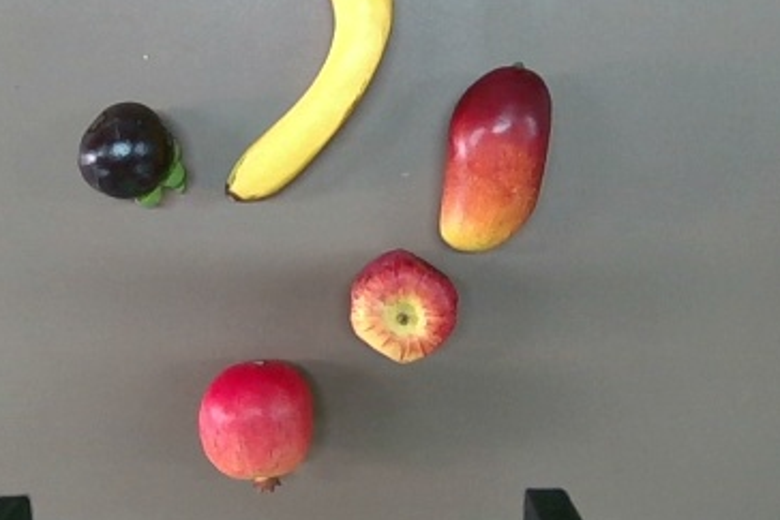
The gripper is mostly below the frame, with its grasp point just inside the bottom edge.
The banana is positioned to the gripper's left.
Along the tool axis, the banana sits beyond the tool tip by thirty-seven centimetres.
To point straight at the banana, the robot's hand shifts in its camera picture up.
